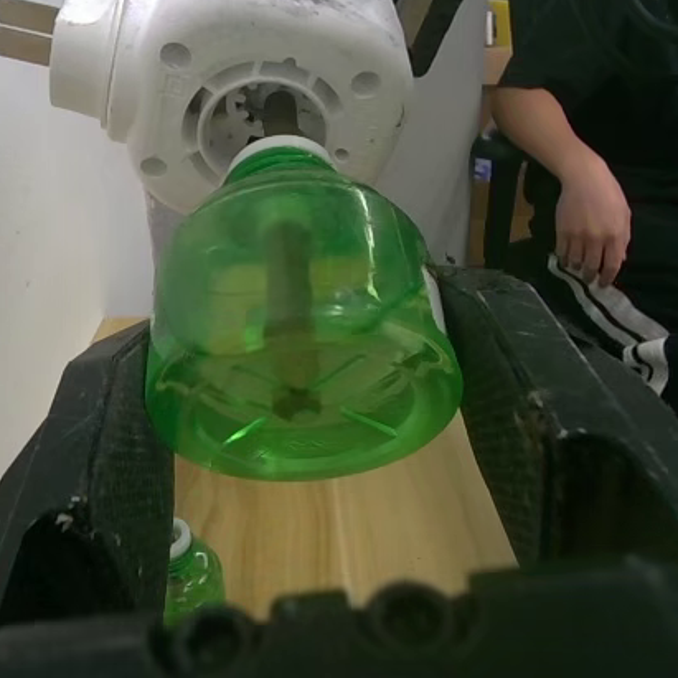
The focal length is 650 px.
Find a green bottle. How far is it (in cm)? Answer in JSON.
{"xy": [302, 363], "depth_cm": 7.9}
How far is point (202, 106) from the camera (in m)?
0.117
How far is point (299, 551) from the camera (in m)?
0.316
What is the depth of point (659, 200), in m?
0.918
